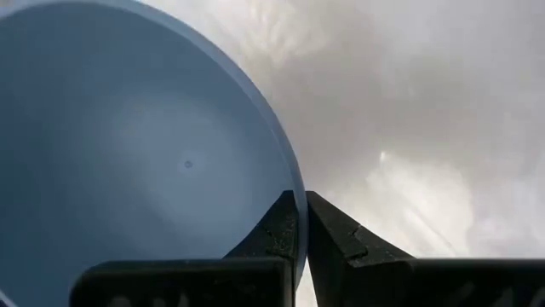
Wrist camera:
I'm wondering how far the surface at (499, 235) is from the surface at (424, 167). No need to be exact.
It comes to 5 centimeters.
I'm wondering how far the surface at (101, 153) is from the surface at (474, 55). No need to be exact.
It comes to 20 centimeters.
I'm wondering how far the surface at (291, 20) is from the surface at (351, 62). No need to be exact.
It comes to 5 centimeters.
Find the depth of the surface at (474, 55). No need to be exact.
14 centimeters or so.
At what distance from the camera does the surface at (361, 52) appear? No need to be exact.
Roughly 17 centimeters from the viewpoint.
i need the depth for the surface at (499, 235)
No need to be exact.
About 15 centimeters from the camera.
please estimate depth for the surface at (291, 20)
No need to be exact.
18 centimeters.
